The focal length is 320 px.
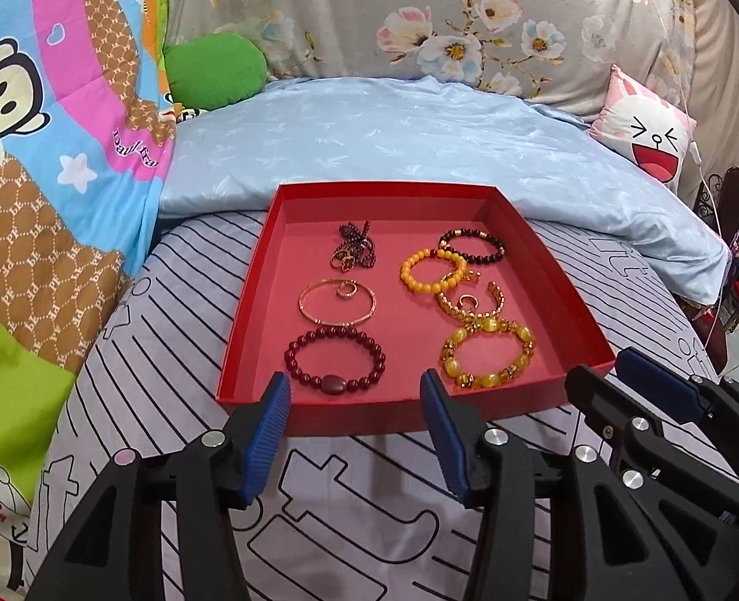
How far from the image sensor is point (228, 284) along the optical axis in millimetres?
268

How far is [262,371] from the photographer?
0.678 ft

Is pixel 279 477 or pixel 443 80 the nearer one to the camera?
pixel 279 477

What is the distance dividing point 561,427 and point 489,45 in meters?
1.12

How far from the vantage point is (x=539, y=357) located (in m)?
0.22

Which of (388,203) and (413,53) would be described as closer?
(388,203)

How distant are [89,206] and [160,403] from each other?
28.3 centimetres

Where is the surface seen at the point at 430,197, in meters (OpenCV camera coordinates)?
(0.067, -0.111, 0.327)

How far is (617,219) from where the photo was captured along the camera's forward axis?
35.5 cm

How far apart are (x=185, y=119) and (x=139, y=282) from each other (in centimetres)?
61.4

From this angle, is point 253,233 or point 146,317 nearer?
point 146,317

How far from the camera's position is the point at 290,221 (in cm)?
33.2

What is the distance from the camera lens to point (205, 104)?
0.66 meters

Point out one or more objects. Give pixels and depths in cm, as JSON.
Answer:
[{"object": "striped bedsheet", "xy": [157, 351], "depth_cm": 21.0}, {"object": "red tray", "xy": [549, 289], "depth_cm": 23.8}]

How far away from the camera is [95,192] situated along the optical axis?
269mm

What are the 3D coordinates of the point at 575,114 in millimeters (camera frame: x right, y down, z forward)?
(765, -667, 829)

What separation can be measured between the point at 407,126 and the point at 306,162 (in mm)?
247

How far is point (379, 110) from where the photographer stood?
23.74 inches
